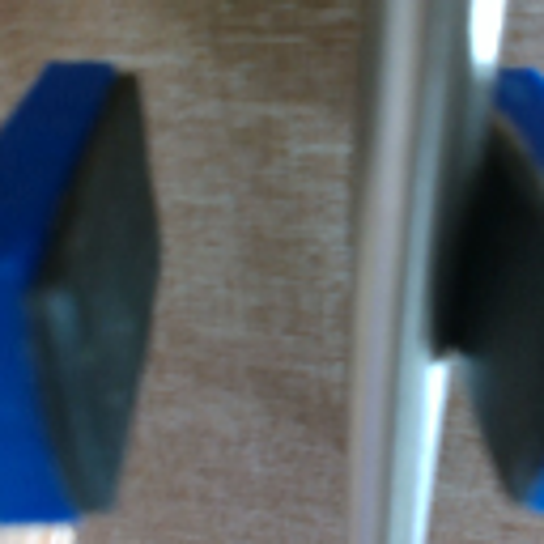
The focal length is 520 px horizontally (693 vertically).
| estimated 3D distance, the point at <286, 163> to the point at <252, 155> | 7 mm |
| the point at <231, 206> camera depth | 108 mm |
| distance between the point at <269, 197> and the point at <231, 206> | 8 mm |
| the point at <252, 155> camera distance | 104 mm |
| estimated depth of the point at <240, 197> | 107 mm |
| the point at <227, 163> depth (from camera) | 106 mm |
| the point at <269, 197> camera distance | 106 mm |
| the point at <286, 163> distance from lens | 104 mm |
